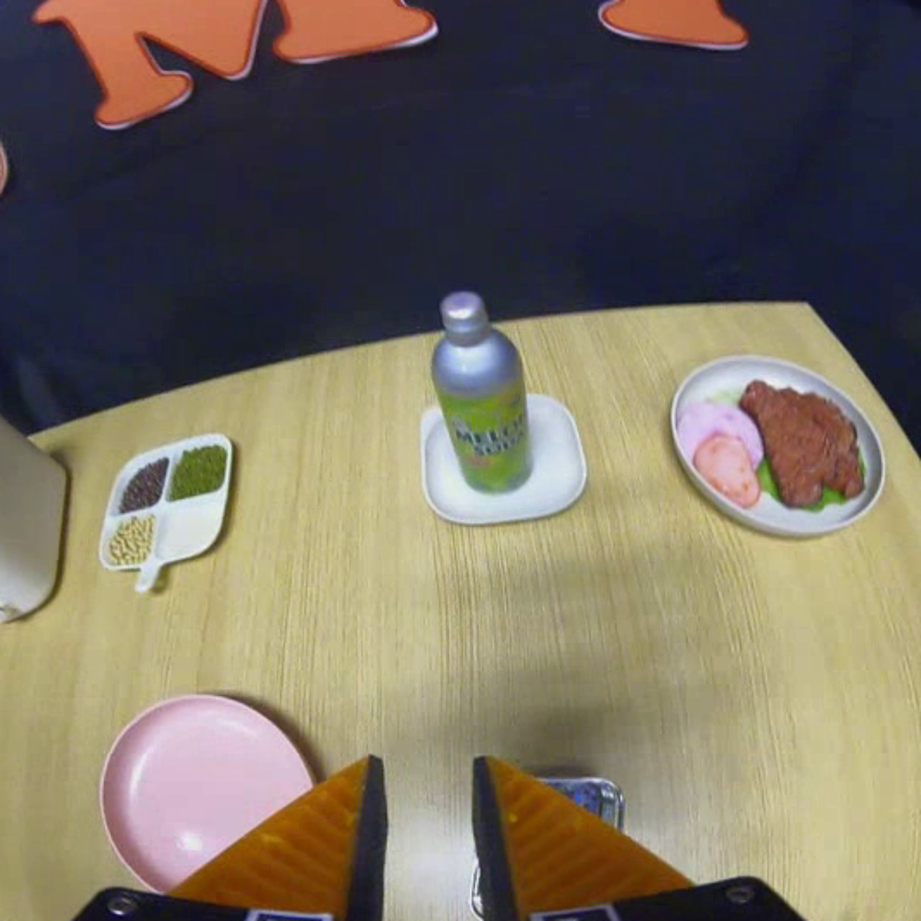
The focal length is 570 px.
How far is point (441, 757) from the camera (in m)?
0.361
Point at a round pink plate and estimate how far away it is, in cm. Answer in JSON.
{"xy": [196, 780], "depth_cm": 37.8}
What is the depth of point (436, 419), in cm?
52.1
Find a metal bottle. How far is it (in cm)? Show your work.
Location: (481, 393)
Edge pixels: (437, 402), (524, 385)
Apparent size = sqrt((524 - 437)**2 + (402 - 385)**2) = 89 px
Actual size ~ 5.8 cm
Depth = focal length * actual size / apparent size = 570 * 5.8 / 89 = 37.1 cm
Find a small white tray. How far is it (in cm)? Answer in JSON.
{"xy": [552, 477], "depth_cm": 45.6}
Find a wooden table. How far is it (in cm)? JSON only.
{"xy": [514, 638], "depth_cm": 39.5}
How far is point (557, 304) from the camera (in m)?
0.634
